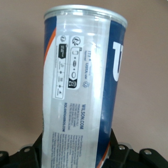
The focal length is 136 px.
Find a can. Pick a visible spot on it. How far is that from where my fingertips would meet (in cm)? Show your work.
Where the fingertips would meet: at (78, 133), depth ~ 16.4 cm
Can: at (82, 90), depth ~ 10.7 cm
Ahead = object depth - fingertip depth = 10.7 - 16.4 = -5.7 cm
Right of the fingertips ~ 0.8 cm
Down from the fingertips ~ -5.5 cm
Straight-line distance = sqrt(ahead**2 + right**2 + down**2) = sqrt((-5.7)**2 + 0.8**2 + (-5.5)**2) = 8.0 cm
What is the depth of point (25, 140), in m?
0.302
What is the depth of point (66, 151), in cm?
11.3
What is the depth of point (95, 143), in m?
0.117
